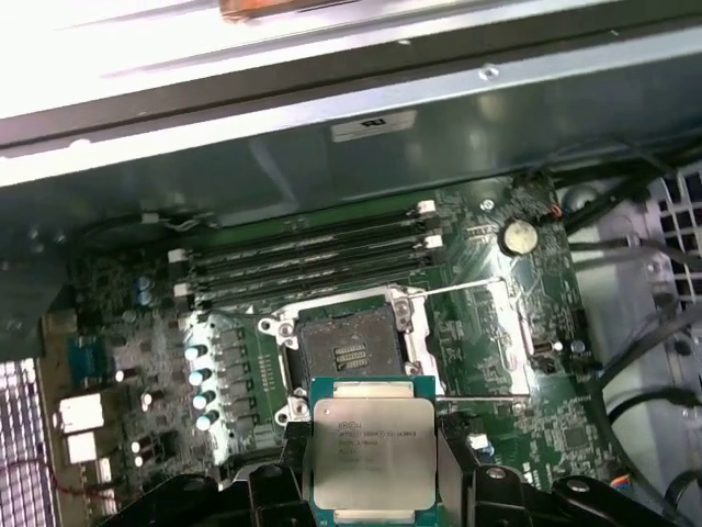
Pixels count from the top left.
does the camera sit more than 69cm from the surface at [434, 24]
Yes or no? No.
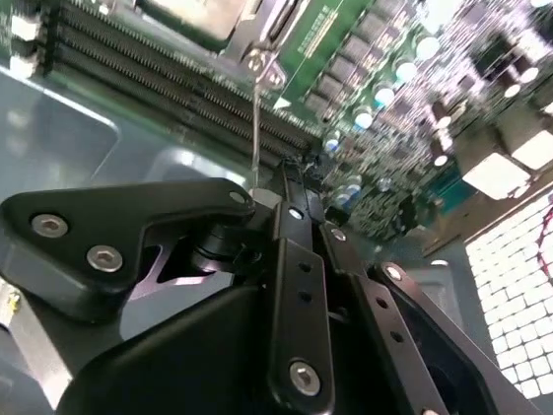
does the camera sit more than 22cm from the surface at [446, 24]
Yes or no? No.
